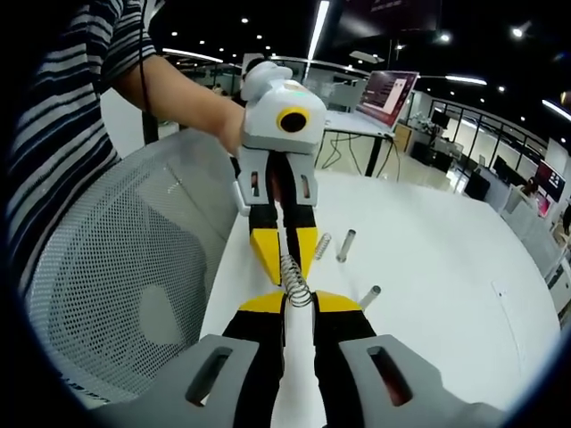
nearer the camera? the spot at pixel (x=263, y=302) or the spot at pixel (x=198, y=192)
spot at pixel (x=263, y=302)
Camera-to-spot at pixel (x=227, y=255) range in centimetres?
26.9
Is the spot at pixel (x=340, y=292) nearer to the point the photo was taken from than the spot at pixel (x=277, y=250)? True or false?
false
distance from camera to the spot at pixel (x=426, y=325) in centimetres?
18.6
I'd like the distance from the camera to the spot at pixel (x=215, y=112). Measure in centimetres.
23.1
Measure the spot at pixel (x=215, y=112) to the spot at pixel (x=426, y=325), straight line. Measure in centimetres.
44.2
